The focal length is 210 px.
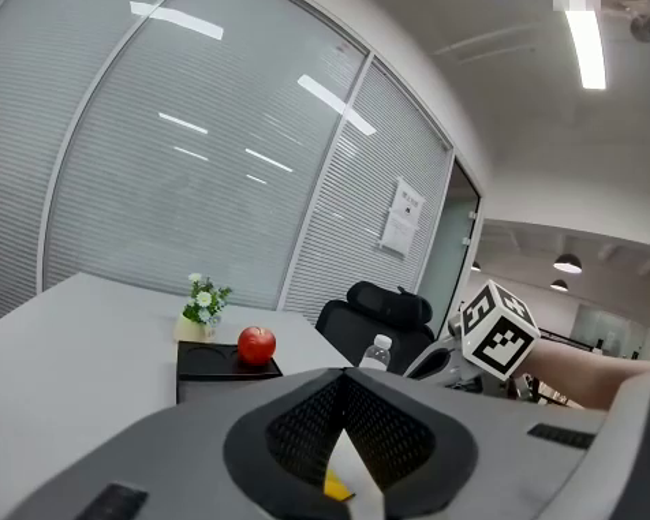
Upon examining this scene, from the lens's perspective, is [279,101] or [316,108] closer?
[279,101]

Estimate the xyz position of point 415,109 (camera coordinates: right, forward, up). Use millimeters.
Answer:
(668, 1273, 1151)

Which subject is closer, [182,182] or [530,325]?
[530,325]

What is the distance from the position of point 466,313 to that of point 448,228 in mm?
2483

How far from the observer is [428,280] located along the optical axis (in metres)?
2.30

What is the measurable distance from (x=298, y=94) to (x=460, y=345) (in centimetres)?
116.5

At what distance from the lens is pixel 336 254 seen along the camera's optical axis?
115.5 centimetres

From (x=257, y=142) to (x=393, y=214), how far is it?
921mm

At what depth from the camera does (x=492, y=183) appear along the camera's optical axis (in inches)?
84.35

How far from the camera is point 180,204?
73.3 centimetres

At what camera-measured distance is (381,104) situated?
3.640ft

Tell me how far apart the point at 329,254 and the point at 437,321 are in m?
1.82

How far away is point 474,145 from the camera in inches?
70.04

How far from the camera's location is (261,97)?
783 millimetres

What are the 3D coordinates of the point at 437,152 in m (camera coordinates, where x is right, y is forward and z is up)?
(0.937, 1.479, 0.924)

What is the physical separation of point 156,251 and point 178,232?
0.390 feet

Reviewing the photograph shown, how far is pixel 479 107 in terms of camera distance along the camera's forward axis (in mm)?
1752

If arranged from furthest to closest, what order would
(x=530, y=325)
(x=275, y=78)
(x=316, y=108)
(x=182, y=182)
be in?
(x=316, y=108) → (x=275, y=78) → (x=182, y=182) → (x=530, y=325)

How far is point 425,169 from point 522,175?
72.97 inches

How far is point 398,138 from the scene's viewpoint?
1.23 m

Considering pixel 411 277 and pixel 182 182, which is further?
pixel 411 277

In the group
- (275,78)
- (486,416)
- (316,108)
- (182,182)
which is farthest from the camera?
(316,108)

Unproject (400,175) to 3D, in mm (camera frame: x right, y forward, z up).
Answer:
(513, 1299, 587)
